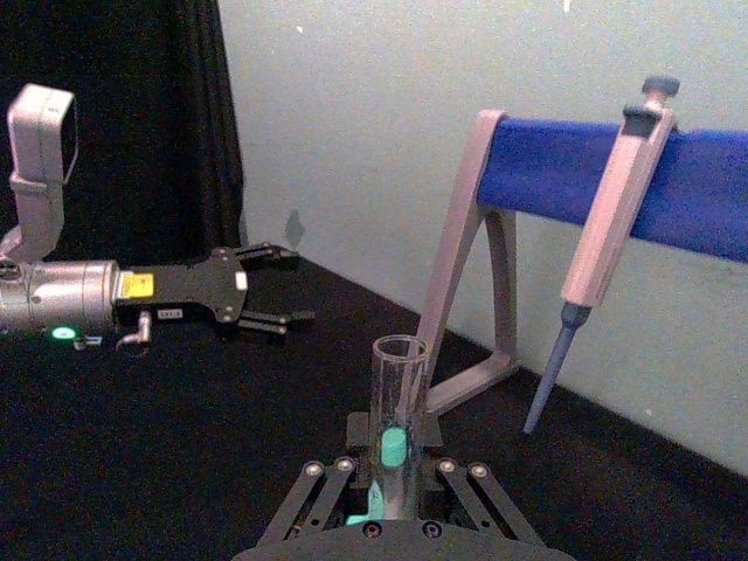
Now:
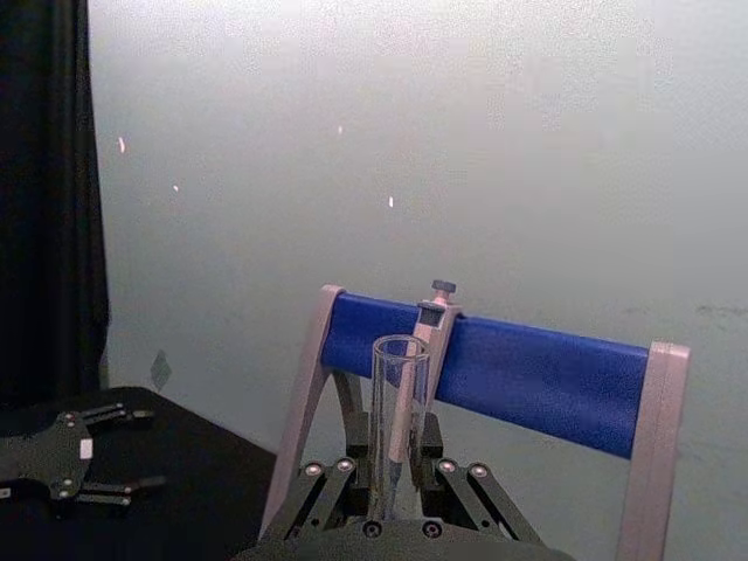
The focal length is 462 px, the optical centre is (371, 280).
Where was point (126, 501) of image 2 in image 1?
[282, 331]
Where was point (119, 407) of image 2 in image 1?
[266, 246]
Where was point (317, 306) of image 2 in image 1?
[472, 136]
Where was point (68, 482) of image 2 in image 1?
[229, 308]
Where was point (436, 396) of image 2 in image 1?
[632, 234]
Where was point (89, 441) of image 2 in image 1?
[243, 274]
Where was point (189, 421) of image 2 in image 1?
[325, 276]
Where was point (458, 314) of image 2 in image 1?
[673, 128]
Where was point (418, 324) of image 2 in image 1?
[621, 139]
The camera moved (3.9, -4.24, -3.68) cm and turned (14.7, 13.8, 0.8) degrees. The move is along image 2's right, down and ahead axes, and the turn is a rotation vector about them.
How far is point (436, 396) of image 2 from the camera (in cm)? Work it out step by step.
Same point in image 1: (632, 234)
Lens distortion: small
With the camera's turn undone = (632, 234) rotated by (-14.7, -13.8, -0.8) degrees = (502, 350)
Parallax in x = 502 - 436 = 66 px
Pixels from centre = 502 - 371 = 131 px
Depth = (focal length * move right - pixels from centre * move ahead) / parallax = (462 * 3.9 - 131 * (-3.68)) / 66 = (1801.8 - (-482.08)) / 66 = 2283.88 / 66 = 34.6 cm
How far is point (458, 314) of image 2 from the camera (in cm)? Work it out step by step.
Same point in image 1: (673, 128)
Lens distortion: small
With the camera's turn undone = (673, 128) rotated by (-14.7, -13.8, -0.8) degrees = (523, 259)
Parallax in x = 523 - 458 = 65 px
Pixels from centre = 523 - 371 = 152 px
Depth = (focal length * move right - pixels from centre * move ahead) / parallax = (462 * 3.9 - 152 * (-3.68)) / 65 = (1801.8 - (-559.36)) / 65 = 2361.16 / 65 = 36.3 cm
